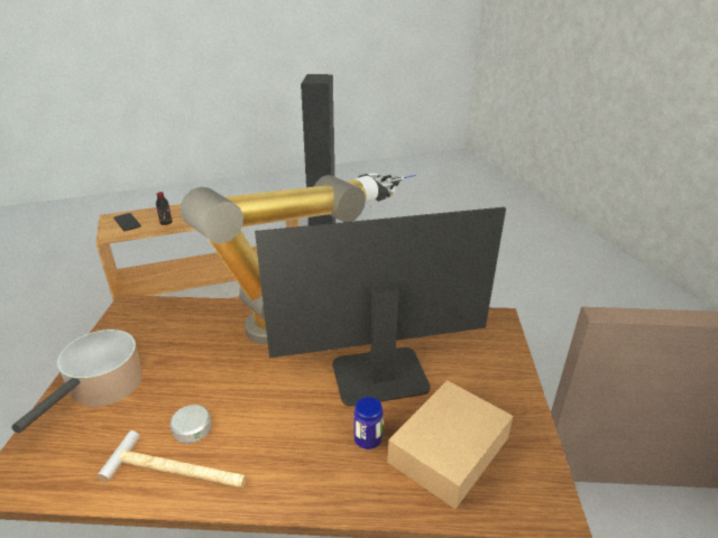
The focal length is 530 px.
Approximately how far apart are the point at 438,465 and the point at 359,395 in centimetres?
29.3

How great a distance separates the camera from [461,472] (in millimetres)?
998

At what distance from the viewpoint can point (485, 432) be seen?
3.542 feet

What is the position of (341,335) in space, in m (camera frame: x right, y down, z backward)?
(-0.040, 0.154, -1.214)

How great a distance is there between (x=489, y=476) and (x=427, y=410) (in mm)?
178

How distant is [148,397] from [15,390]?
1462 mm

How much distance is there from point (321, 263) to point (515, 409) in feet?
1.878

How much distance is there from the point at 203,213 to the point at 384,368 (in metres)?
0.548

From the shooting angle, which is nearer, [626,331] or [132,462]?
[132,462]

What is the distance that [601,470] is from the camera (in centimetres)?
188.1

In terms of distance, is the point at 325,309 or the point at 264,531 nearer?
the point at 264,531

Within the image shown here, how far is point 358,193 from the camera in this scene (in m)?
1.372

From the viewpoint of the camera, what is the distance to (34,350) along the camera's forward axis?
2517 millimetres

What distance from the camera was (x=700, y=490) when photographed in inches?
74.79

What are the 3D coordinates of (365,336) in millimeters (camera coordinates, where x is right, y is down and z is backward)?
(14, 159, -1231)

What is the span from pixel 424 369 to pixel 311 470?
1.312ft

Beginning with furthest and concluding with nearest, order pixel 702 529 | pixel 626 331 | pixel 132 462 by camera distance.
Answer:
pixel 702 529
pixel 626 331
pixel 132 462

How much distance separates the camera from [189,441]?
3.715 feet

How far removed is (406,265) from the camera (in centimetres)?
114.7

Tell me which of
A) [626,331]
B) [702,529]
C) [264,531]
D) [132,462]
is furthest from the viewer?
[702,529]

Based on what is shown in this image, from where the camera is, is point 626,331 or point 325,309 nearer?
point 325,309

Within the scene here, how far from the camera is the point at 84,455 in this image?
1.113m

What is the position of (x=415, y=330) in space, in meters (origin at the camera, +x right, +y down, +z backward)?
(0.135, 0.146, -1.254)
